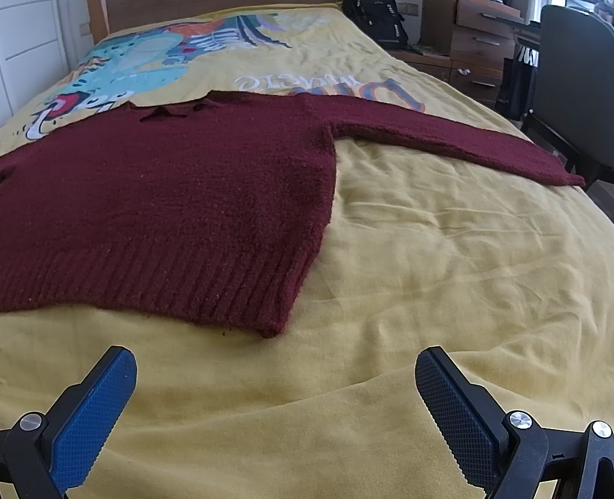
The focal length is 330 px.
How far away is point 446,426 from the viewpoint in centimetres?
8.5

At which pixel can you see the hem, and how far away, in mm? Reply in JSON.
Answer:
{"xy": [269, 329], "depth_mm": 215}

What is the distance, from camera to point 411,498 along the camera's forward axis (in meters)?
0.130

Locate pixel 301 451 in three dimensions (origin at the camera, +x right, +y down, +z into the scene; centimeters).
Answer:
(-0.1, 11.0, 15.9)

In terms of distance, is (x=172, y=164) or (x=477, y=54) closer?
(x=172, y=164)

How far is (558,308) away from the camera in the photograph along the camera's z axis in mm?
224

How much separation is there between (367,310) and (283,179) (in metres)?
0.163

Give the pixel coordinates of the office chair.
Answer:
(582,81)

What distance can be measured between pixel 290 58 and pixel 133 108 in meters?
0.512

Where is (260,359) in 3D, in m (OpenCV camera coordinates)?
(-0.030, 0.072, 0.208)

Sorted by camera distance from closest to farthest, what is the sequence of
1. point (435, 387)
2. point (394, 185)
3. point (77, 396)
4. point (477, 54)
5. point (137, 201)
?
point (77, 396) < point (435, 387) < point (137, 201) < point (394, 185) < point (477, 54)

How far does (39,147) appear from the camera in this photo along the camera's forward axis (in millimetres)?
429

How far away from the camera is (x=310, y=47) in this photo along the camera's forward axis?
3.318 feet

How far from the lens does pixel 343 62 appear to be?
0.830m

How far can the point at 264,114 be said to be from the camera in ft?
1.523

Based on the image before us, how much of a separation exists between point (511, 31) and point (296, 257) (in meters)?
1.743

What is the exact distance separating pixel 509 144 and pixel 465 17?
55.71 inches

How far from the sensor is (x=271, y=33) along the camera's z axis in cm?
117.4

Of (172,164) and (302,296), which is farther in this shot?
(172,164)
